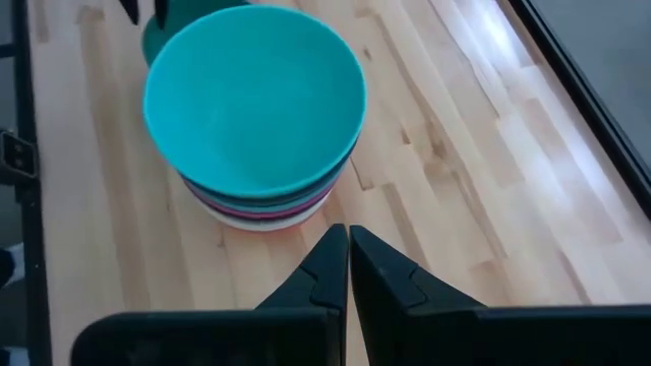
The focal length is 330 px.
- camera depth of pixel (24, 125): 16.0 inches
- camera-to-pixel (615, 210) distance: 17.3 inches
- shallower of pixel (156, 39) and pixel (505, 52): Pixel (156, 39)
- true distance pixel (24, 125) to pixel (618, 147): 30.8 inches
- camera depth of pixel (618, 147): 18.0 inches
